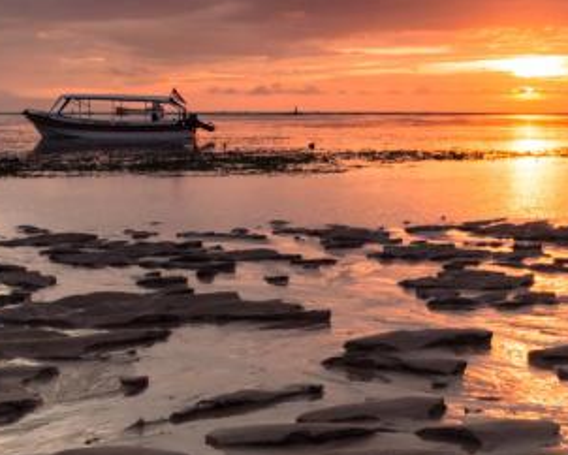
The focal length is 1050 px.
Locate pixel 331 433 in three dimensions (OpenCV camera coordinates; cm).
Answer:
(33, 141, 714)

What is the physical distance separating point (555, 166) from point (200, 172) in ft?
53.4

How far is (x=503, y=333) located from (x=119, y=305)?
14.4 feet

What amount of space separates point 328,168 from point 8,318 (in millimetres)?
33995

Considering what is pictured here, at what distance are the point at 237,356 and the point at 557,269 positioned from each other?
25.4ft

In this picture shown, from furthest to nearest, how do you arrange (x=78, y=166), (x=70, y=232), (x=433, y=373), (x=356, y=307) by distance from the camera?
(x=78, y=166)
(x=70, y=232)
(x=356, y=307)
(x=433, y=373)

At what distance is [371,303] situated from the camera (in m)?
13.4

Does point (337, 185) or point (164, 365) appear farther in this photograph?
point (337, 185)

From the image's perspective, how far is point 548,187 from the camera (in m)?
35.6

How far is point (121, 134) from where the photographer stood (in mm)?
68134

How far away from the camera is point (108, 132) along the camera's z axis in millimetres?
68002

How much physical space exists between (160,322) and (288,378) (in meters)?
2.80

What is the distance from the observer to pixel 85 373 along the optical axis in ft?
30.5

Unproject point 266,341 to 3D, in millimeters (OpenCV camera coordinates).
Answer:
(-185, 1177, 10841)

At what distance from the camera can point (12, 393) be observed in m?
8.25

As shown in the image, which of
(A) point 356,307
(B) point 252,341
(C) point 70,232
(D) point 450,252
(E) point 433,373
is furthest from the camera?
(C) point 70,232

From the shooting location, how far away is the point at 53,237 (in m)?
20.0

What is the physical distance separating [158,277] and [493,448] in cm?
872

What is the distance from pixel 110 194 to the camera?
105 ft

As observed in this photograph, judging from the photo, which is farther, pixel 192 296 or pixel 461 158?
pixel 461 158

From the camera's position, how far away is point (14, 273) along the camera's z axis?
50.0 feet

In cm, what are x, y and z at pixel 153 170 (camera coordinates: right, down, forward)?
(-539, -235, 4355)

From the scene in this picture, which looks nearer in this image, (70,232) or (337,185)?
(70,232)
